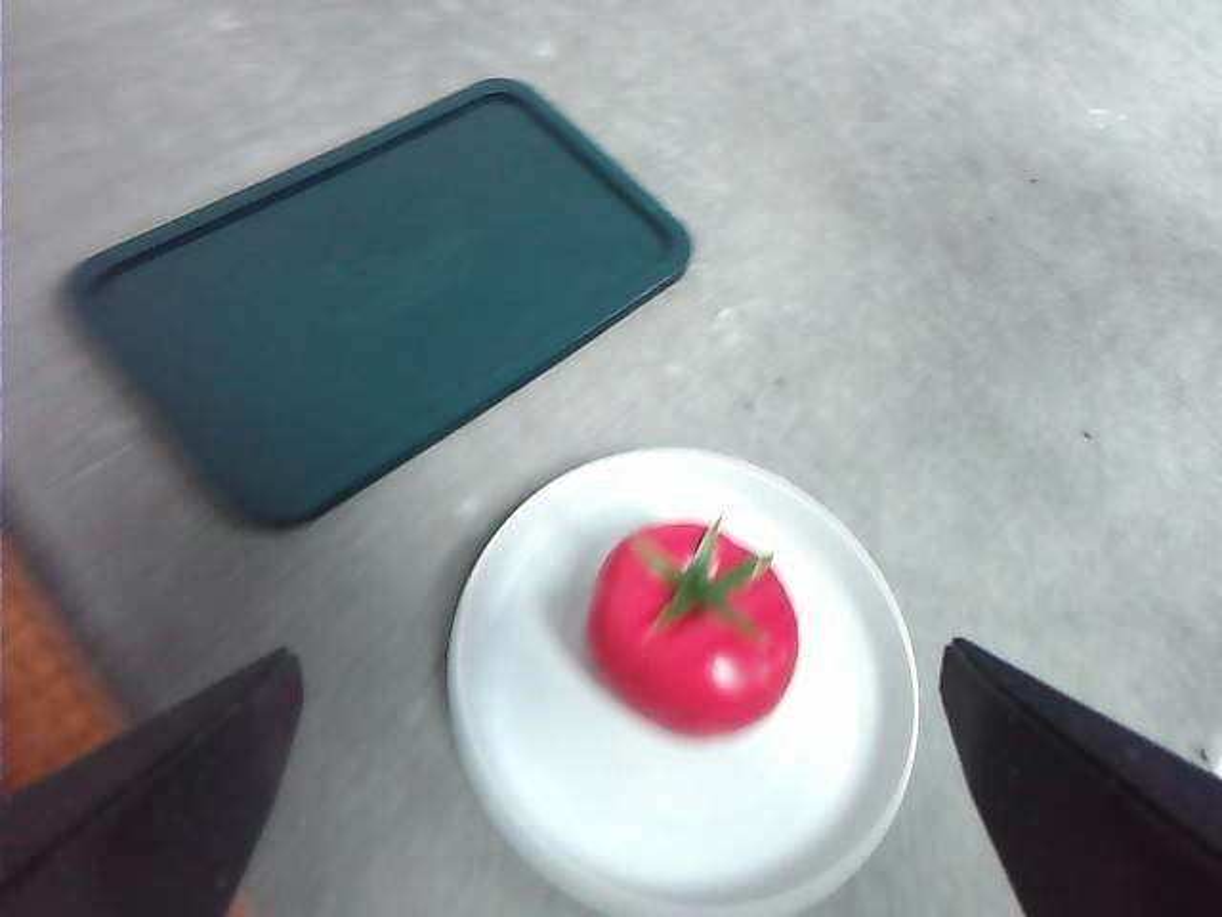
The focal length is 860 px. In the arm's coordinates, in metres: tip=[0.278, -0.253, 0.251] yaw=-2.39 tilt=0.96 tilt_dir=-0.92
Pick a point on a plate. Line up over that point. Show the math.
Plate: pixel (646, 820)
Spot straight below the gripper: (544, 896)
Error right in the image ≈ 0.037 m
Error up in the image ≈ 0.026 m
Image right, in the arm's axes = (cos(yaw), sin(yaw)) = (cos(-2.39), sin(-2.39)) = (-0.731, -0.683)
Image up, in the arm's axes = (-sin(yaw), cos(yaw)) = (0.683, -0.731)
Move = error right · image right + error up · image up = 0.037 · (-0.731, -0.683) + 0.026 · (0.683, -0.731) = (-0.009, -0.044) m
Target = tip + move = (0.278, -0.253) + (-0.009, -0.044) = (0.269, -0.297) m
Length of the move = √((-0.009)² + (-0.044)²) = 0.045 m
Already lined up (within 0.02 m)? 0.045 ≥ 0.02, so no
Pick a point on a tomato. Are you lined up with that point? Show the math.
Tomato: pixel (694, 625)
Spot straight below the gripper: (544, 896)
Error right in the image ≈ 0.044 m
Error up in the image ≈ 0.075 m
Image right, in the arm's axes = (cos(yaw), sin(yaw)) = (cos(-2.39), sin(-2.39)) = (-0.731, -0.683)
Image up, in the arm's axes = (-sin(yaw), cos(yaw)) = (0.683, -0.731)
Move = error right · image right + error up · image up = 0.044 · (-0.731, -0.683) + 0.075 · (0.683, -0.731) = (0.019, -0.085) m
Target = tip + move = (0.278, -0.253) + (0.019, -0.085) = (0.297, -0.338) m
Length of the move = √(0.019² + (-0.085)²) = 0.087 m
Lined up (within 0.02 m)? 0.087 ≥ 0.02, so no
